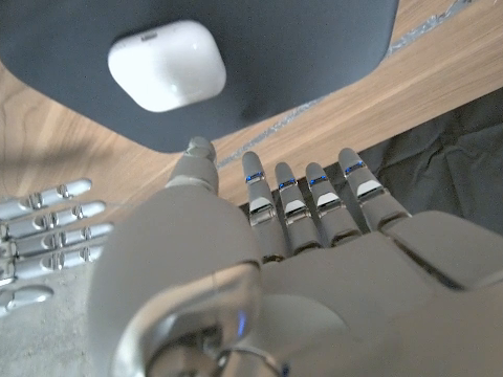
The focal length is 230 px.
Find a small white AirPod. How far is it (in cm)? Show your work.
Position in the image: (166, 62)
Opposite edges: (118, 83), (218, 51)
Apparent size = sqrt((218 - 118)^2 + (83 - 51)^2) = 105 px
True size: about 5.8 cm
Distance = focal length * true size / apparent size = 230 * 5.8 / 105 = 12.7 cm
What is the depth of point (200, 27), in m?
0.123
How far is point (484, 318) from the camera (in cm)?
4.7
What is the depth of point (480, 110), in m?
0.430
